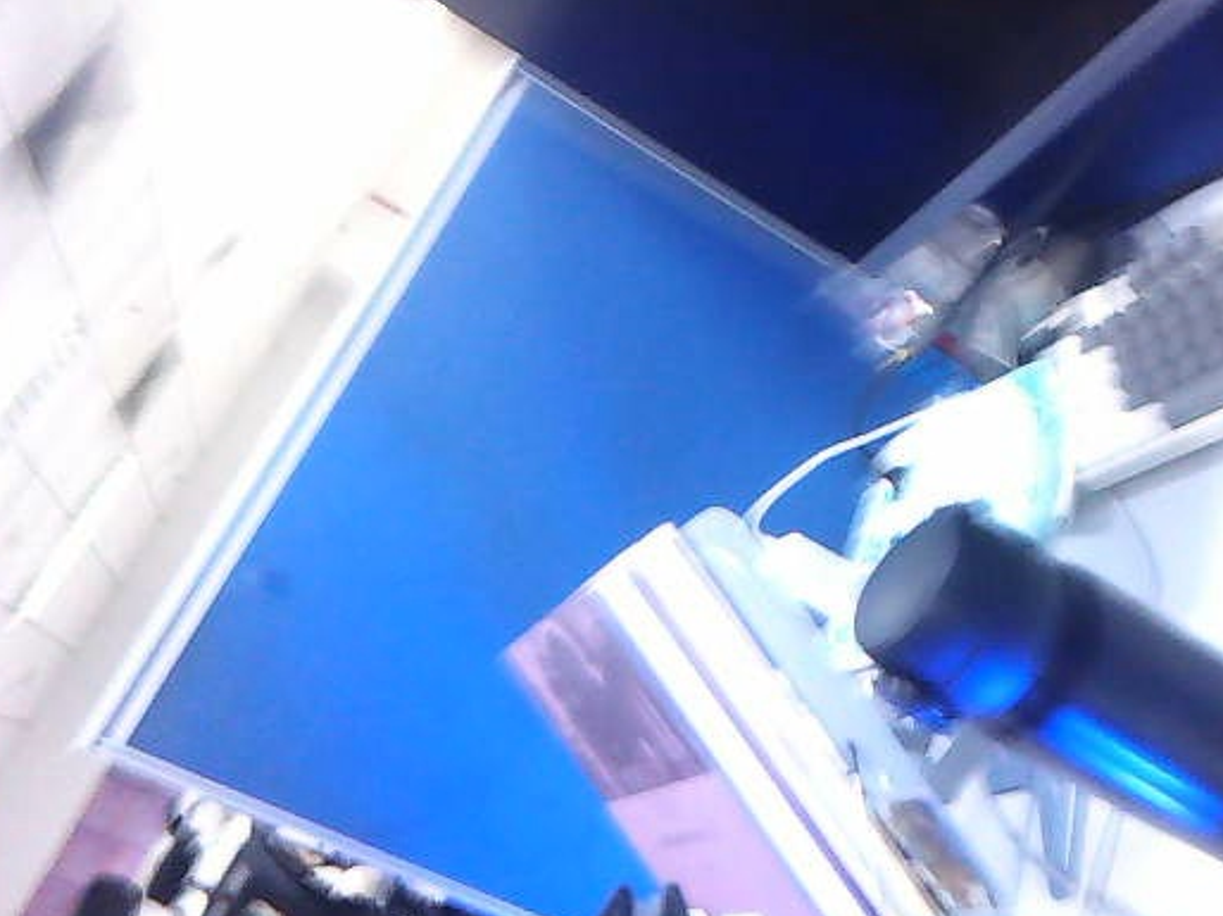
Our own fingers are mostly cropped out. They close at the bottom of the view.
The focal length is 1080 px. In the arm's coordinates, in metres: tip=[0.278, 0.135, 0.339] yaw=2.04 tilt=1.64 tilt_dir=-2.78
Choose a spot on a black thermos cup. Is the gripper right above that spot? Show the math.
Black thermos cup: pixel (1164, 745)
Where the gripper would land: below the picture
Gap right in the picture: about -0.048 m
Gap up in the picture: about 0.212 m
Picture right, in the arm's axes = (cos(yaw), sin(yaw)) = (cos(2.04), sin(2.04)) = (-0.452, 0.892)
Picture up, in the arm's axes = (-sin(yaw), cos(yaw)) = (-0.892, -0.452)
Move = gap right * picture right + gap up * picture up = -0.048 * (-0.452, 0.892) + 0.212 * (-0.892, -0.452) = (-0.167, -0.139) m
Goal = tip + move = (0.278, 0.135) + (-0.167, -0.139) = (0.111, -0.004) m
Distance to move = sqrt((-0.167)^2 + (-0.139)^2) = 0.217 m
Lined up (within 0.02 m)? 0.217 >= 0.02, so no
